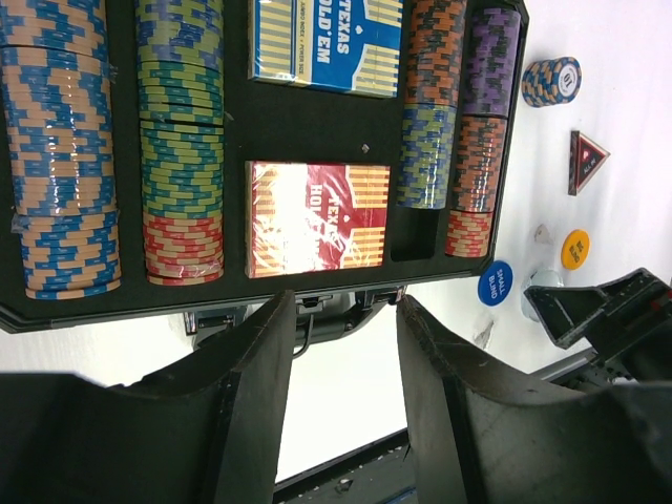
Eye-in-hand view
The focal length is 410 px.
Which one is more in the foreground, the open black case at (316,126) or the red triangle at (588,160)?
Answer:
The open black case
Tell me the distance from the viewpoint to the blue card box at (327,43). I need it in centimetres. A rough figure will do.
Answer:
Around 22 cm
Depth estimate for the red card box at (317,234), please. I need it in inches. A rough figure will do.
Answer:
Around 10 in
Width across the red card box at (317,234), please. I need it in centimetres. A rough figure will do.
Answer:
Around 6 cm
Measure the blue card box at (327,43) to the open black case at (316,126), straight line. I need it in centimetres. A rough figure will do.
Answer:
Around 4 cm
